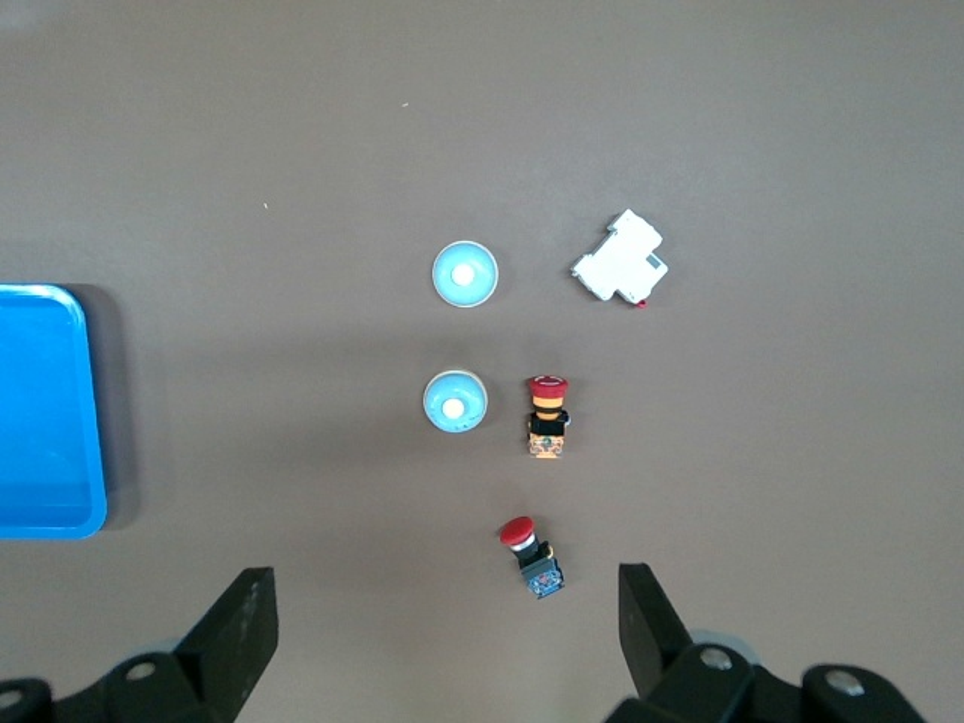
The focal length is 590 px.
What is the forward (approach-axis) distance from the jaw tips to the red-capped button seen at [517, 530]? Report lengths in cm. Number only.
41.1

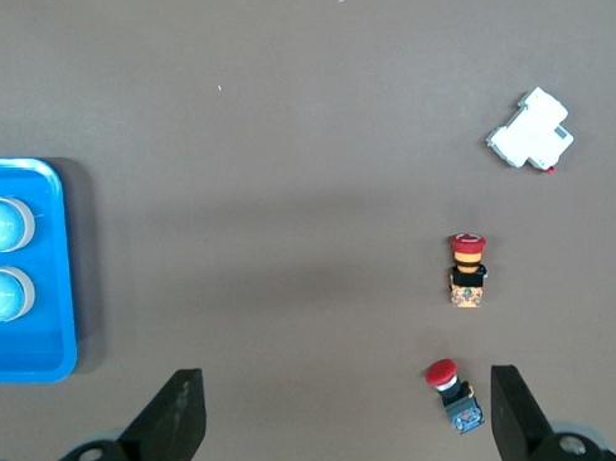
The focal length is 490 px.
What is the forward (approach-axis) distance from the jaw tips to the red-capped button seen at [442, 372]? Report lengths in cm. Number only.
36.9

